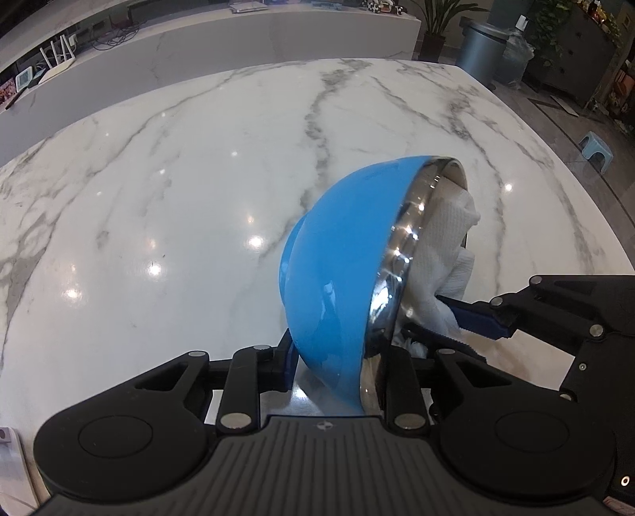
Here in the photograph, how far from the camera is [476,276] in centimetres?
23.0

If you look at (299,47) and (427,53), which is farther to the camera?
(427,53)

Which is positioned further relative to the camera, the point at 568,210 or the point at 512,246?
the point at 568,210

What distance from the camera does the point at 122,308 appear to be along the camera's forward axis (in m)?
0.187

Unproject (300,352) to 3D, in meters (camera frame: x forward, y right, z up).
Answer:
(0.110, -0.009, -0.034)

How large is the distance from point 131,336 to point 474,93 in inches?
23.97

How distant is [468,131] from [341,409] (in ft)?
1.245

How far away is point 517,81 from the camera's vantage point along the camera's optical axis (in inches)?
57.88

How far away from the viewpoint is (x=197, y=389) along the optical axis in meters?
0.077

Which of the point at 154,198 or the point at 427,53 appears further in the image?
the point at 427,53

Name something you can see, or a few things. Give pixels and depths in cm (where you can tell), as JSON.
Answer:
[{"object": "grey-blue bin", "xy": [482, 49], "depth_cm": 116.8}, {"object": "potted plant", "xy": [434, 24], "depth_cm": 120.4}, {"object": "white marble worktop", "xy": [198, 178], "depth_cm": 25.4}, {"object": "small light-blue stool", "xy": [598, 143]}]

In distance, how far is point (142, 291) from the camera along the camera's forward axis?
195 millimetres

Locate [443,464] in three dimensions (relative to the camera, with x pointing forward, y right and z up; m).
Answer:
(0.046, 0.024, -0.040)

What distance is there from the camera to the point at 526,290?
0.463 feet

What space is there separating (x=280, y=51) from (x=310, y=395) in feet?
4.707

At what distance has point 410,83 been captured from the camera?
400 mm

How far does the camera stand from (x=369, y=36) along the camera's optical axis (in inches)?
45.14

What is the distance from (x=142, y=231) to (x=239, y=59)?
126.6 centimetres
